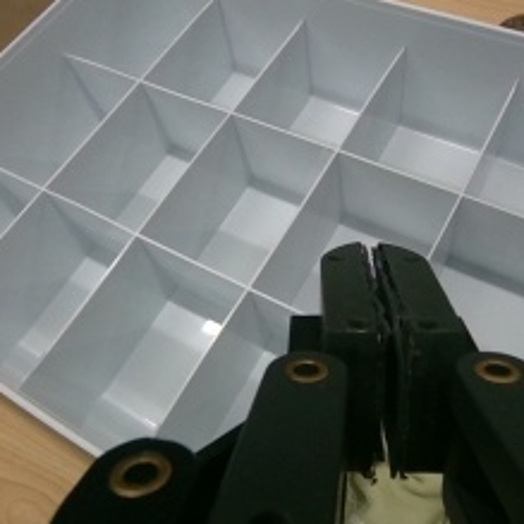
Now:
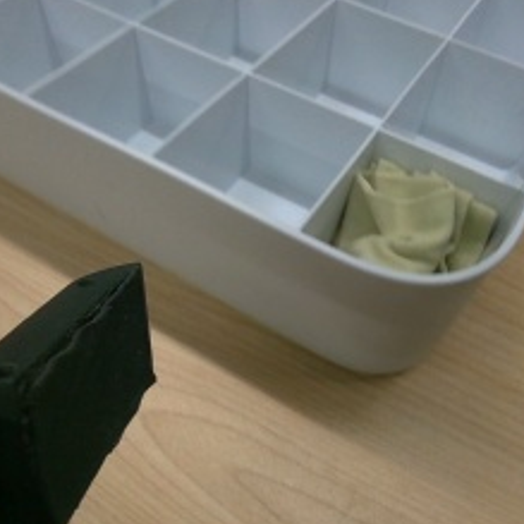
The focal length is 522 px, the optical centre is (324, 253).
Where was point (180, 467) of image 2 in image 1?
out of view
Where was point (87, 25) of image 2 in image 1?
[99, 224]
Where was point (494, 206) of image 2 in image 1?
hidden
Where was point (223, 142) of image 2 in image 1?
[240, 348]
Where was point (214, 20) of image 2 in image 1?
[221, 173]
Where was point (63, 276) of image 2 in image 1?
hidden
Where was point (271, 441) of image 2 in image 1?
out of view
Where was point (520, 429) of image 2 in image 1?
out of view
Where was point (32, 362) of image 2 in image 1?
on the gripper
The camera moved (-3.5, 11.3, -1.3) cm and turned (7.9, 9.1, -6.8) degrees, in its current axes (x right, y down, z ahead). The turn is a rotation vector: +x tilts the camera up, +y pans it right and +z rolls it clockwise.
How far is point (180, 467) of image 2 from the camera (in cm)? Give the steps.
Match in image 1: out of view, so can't triangulate
Estimated depth ≈ 17.7 cm
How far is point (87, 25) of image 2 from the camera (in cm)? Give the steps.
Match in image 1: (99, 224)
Lens distortion: small
Corrected for the turn = (99, 224) rotated by (-7.9, -9.1, 6.8) degrees = (-6, 263)
Disparity in y = 263 − 25 = 238 px
Pixels from centre = 263 − 253 = 10 px
Depth = (focal length × move down − pixels from centre × move ahead) / disparity = (522 × 11.3 − 10 × (-1.3)) / 238 = (5898.6 − (-13)) / 238 = 5911.6 / 238 = 24.8 cm
